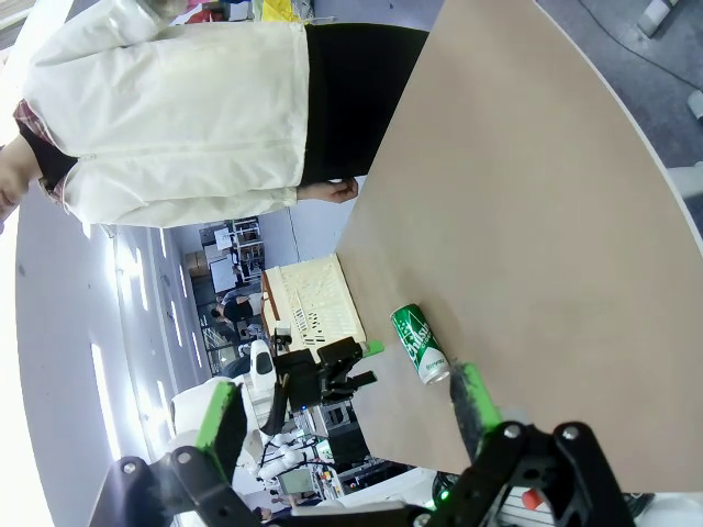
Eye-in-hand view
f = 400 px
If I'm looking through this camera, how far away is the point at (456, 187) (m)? 0.511 m
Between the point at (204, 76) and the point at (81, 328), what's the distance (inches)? 128.9 in
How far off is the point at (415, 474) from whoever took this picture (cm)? 200.6 cm
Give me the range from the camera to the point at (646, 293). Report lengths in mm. 277 mm
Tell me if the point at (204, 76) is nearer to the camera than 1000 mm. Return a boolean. True
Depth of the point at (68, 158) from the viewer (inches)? 24.1 in
